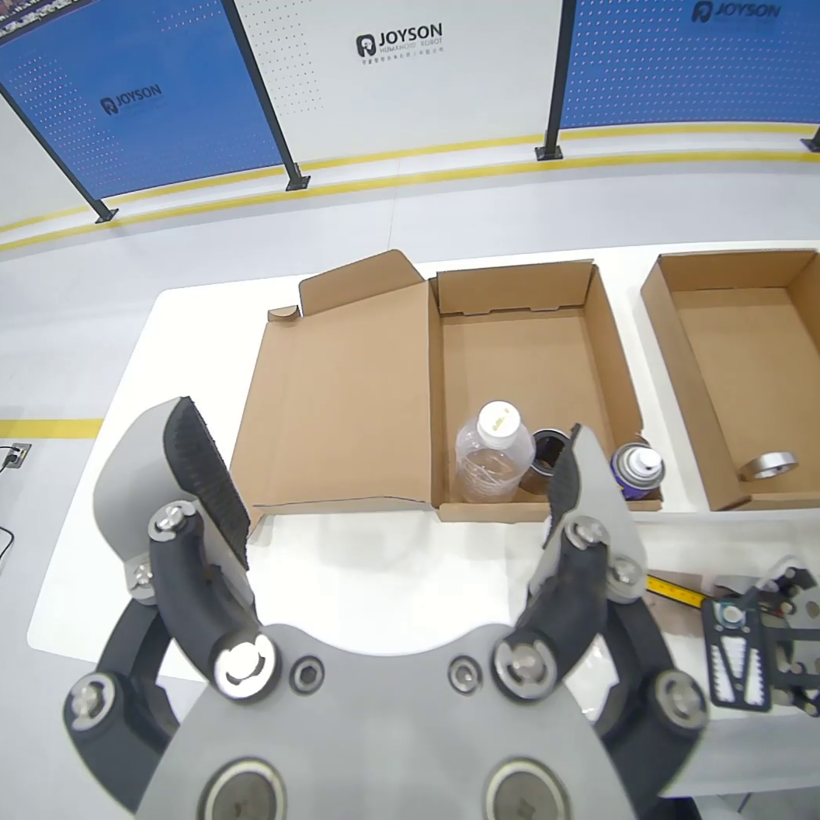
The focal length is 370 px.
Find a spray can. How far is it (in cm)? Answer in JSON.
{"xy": [640, 466], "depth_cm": 31.4}
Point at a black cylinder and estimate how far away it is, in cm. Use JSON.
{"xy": [545, 454], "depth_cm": 38.1}
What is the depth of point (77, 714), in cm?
6.0
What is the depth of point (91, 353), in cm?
179.3
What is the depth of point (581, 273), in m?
0.481
